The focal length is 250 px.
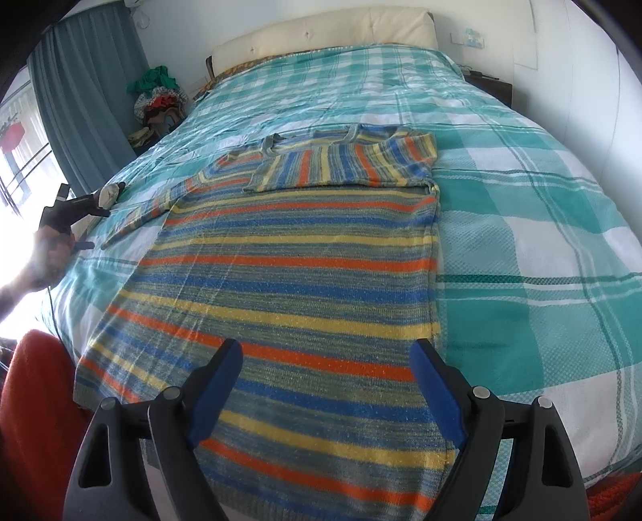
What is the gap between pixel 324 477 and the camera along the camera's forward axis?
0.344 ft

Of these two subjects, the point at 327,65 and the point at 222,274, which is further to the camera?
the point at 327,65

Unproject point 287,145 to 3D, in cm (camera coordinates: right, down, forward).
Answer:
(-6.5, -22.9, 38.9)

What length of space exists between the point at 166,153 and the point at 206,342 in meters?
0.904

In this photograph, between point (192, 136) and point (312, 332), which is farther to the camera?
point (192, 136)

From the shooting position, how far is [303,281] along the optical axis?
0.191 metres

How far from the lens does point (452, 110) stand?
0.398 metres

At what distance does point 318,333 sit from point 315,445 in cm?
7.4

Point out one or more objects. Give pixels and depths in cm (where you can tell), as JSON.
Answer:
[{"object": "checked bedspread", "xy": [521, 224], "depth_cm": 17.9}, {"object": "glaring window", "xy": [15, 160]}, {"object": "white wall", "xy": [581, 80]}, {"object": "striped sweater", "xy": [292, 256], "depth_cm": 21.1}]

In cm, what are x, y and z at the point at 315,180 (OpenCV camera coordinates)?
(-1.1, -11.4, 28.2)

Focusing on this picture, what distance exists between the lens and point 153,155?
818mm

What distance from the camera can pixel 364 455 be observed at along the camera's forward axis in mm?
109

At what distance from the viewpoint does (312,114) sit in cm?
50.5

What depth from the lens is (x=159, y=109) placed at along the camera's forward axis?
4.806 feet

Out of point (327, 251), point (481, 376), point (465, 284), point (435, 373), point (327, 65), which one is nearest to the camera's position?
point (435, 373)

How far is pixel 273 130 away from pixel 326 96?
385 millimetres

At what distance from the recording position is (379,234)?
206 millimetres

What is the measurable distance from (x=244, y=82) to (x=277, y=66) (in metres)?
0.240
